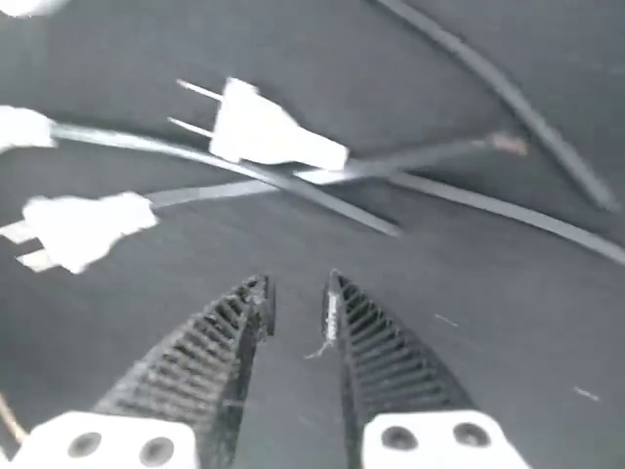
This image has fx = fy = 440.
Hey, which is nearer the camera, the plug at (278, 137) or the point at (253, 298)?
The point at (253, 298).

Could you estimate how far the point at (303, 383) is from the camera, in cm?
20 cm.

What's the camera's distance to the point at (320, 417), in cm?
21 cm.

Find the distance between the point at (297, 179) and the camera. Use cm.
16 cm.

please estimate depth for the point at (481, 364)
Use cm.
19 cm.

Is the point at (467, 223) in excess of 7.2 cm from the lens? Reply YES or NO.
YES.

